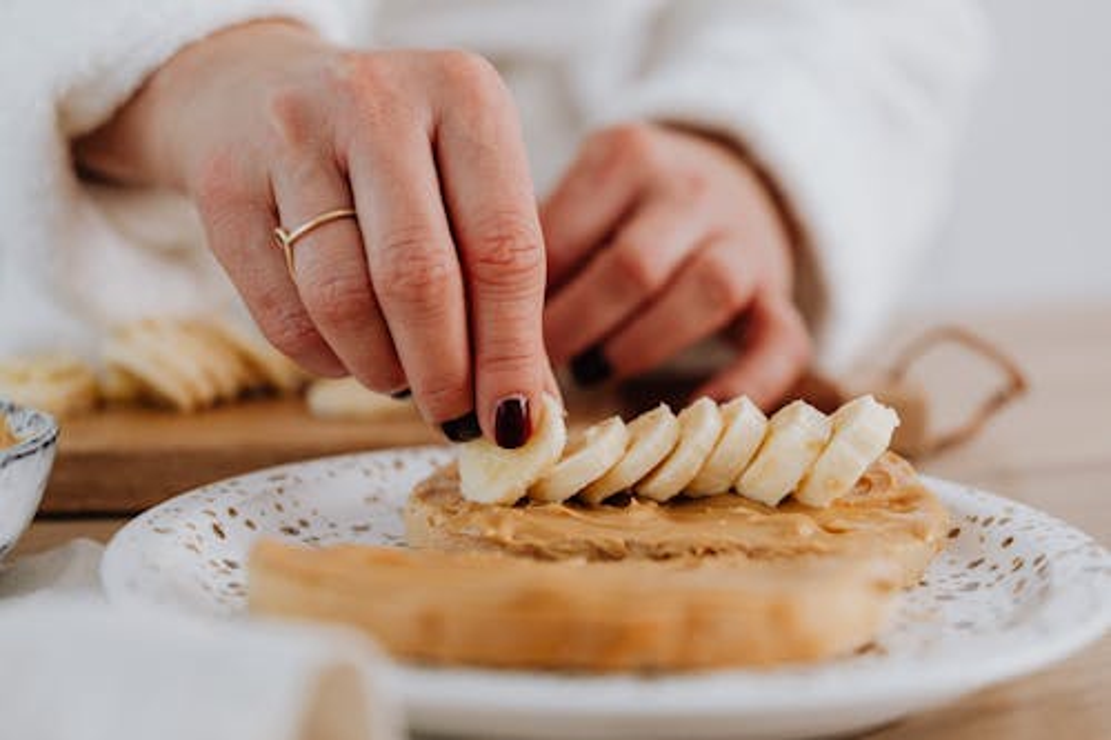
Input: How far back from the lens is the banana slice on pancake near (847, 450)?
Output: That's 51.9 centimetres.
